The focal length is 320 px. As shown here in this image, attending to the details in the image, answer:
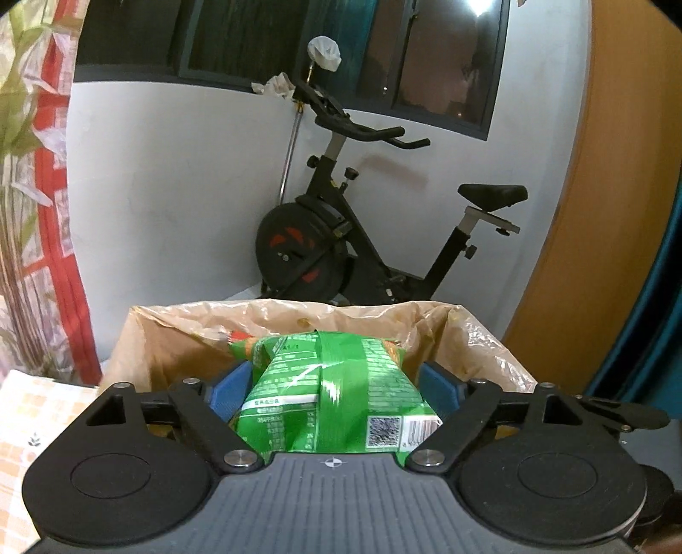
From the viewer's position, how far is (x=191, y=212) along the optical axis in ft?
3.684

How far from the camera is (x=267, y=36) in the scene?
3.821 feet

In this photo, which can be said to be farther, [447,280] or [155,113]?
[447,280]

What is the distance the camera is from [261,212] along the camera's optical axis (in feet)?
4.826

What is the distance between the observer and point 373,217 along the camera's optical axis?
1425mm

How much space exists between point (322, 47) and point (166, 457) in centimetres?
171.2

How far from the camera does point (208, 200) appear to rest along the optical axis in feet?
3.857

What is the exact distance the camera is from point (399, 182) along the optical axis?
4.289 ft

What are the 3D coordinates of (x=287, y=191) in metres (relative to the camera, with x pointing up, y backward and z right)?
(0.493, -1.552, -0.237)

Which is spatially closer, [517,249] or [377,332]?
[377,332]

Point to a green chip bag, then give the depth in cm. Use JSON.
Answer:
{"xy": [337, 401], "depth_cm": 12.5}

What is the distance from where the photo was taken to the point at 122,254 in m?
0.910

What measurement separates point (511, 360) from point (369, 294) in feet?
3.301

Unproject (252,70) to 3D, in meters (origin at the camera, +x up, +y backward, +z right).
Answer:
(1.022, -1.196, -0.386)

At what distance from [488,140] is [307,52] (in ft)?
3.337

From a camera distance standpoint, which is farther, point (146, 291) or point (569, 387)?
point (146, 291)

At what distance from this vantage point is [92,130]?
2.079ft

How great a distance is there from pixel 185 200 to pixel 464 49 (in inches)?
53.70
